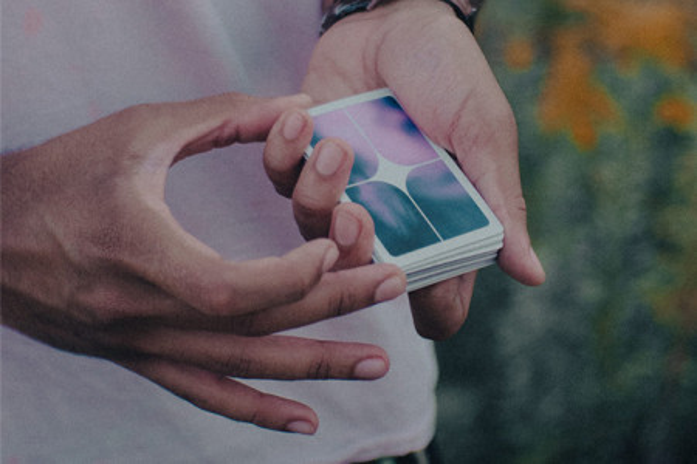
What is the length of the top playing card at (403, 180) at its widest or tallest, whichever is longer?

Roughly 8.2 centimeters at its longest.

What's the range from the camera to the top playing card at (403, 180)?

Close to 43.4 centimeters.

